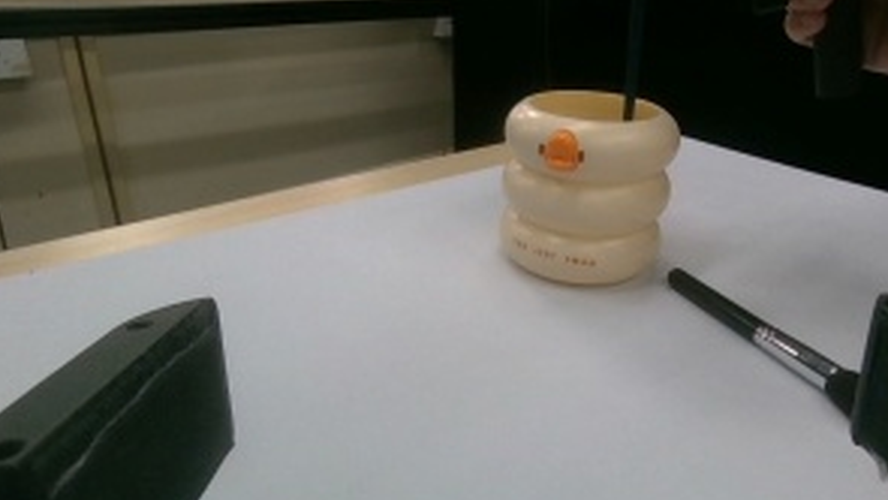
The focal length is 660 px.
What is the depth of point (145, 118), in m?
1.41
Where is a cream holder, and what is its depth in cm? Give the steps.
Location: (585, 176)
Edges: (503, 182), (668, 191)
Span in the image = √((668 − 503)² + (191 − 182)²) = 165 px
Actual span ≈ 9.7 cm
Distance from the camera = focal length × actual span ÷ span in the image = 660 × 9.7 ÷ 165 = 38.8 cm
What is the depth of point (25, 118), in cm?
124.4
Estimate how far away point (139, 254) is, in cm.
40.7
